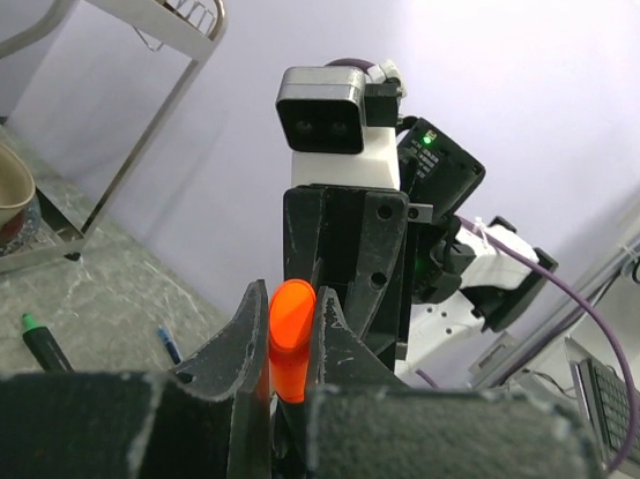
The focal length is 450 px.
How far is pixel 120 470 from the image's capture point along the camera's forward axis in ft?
0.097

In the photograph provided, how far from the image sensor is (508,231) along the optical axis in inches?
20.47

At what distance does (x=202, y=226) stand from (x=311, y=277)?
0.672m

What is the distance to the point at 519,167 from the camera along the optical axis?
0.767m

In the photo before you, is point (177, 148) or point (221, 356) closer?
point (221, 356)

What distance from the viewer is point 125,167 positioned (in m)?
0.612

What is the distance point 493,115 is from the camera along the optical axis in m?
0.757

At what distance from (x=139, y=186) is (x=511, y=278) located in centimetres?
67.4

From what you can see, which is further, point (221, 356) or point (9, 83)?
point (9, 83)

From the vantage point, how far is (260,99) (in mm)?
798

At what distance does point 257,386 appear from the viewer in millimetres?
72

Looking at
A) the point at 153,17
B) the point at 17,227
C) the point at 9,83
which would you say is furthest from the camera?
the point at 9,83

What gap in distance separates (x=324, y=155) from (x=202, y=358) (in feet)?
0.572

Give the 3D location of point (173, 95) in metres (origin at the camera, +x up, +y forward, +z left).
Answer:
(0.188, 0.587, 0.190)

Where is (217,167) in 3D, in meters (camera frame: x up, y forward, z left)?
(0.131, 0.829, 0.187)

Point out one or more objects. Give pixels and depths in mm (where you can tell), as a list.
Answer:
- thin blue pen [168, 345]: 641 mm
- orange cap [291, 330]

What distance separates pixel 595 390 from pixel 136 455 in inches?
29.30

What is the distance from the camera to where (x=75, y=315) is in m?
0.566
